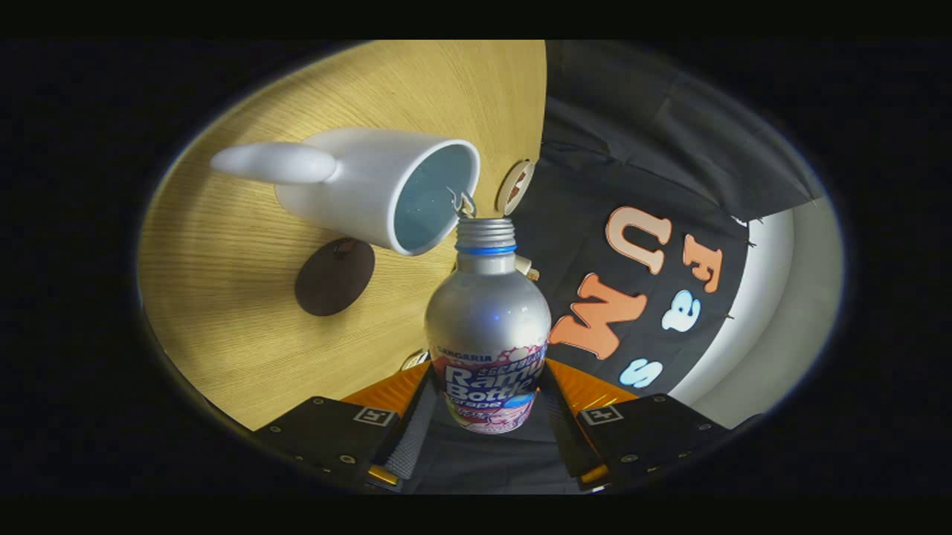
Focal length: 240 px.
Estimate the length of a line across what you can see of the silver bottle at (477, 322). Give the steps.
Physical size ≈ 6.0 cm
Opposite edges: (425, 314), (547, 334)
Apparent size = √((547 − 425)² + (334 − 314)²) = 124 px
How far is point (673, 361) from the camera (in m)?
0.72
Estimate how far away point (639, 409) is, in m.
0.06
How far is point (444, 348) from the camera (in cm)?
10.6
